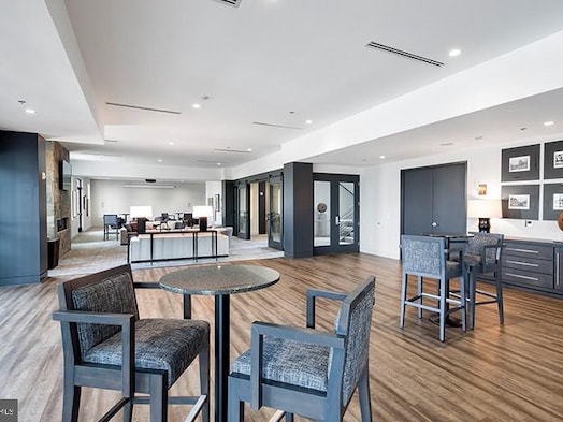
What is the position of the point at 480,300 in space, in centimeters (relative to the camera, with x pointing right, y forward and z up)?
(290, 467, -130)

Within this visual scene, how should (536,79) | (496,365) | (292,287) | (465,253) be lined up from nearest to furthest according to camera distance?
(496,365)
(536,79)
(465,253)
(292,287)

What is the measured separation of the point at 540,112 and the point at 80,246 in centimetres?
1179

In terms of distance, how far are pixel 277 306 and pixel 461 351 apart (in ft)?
7.31

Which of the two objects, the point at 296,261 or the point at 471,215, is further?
the point at 296,261

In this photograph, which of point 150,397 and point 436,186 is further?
point 436,186

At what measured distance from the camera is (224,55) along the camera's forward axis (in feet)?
11.8

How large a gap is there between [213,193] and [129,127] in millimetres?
8373

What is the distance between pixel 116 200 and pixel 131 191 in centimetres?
84

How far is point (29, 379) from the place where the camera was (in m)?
2.59

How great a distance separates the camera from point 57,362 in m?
2.87

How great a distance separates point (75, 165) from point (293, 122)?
9.06 m

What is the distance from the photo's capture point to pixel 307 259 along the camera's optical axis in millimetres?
8200

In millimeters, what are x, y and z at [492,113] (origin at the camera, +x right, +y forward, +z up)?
(2550, 3869, 1180)

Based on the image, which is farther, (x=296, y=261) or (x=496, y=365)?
(x=296, y=261)

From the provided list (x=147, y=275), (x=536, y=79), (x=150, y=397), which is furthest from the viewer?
(x=147, y=275)

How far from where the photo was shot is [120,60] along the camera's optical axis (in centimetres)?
373

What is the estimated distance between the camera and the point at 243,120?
6.17m

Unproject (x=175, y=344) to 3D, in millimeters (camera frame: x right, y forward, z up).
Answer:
(-538, 1699, -681)

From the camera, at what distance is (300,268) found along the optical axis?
702cm

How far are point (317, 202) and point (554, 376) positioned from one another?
6798mm

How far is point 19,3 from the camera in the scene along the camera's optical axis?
2.10 metres

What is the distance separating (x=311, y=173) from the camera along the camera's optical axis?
27.9 feet
